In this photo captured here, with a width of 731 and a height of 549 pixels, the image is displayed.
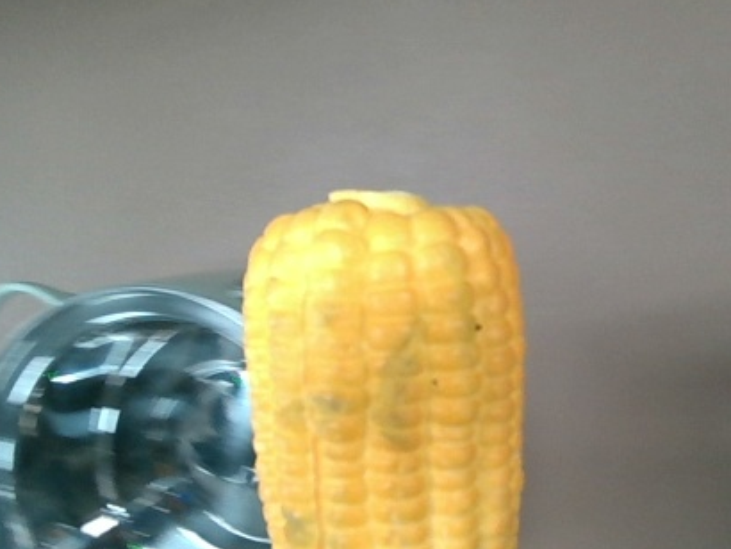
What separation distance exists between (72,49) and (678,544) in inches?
21.22

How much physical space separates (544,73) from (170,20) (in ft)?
0.86

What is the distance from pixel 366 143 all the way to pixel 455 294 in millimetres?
369

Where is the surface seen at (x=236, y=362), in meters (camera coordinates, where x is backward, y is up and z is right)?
(-0.421, -0.053, -0.076)

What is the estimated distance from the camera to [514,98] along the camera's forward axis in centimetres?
42.9

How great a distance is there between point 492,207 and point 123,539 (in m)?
0.31

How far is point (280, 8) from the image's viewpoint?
0.48 metres

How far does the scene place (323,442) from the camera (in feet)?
0.35

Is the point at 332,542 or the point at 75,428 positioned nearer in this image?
the point at 332,542

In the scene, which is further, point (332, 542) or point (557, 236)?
point (557, 236)

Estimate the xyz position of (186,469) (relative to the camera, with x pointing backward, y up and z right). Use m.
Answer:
(-0.436, -0.121, -0.110)

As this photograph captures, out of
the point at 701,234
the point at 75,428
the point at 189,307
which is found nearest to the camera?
the point at 189,307

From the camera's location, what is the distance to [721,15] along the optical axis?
0.39m

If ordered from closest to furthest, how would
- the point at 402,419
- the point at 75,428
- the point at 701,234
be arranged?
1. the point at 402,419
2. the point at 701,234
3. the point at 75,428

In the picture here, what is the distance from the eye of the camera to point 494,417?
10.9 centimetres

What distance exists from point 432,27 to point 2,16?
32.7 cm

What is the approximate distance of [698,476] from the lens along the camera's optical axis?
0.40 m

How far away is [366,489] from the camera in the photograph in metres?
0.11

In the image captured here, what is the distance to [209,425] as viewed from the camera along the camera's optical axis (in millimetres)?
431

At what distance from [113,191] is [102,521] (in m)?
0.23

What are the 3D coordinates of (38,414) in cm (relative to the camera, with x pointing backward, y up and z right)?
(-40.7, -8.0, -18.3)

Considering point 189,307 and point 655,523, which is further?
point 655,523

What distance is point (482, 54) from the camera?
43.5 cm
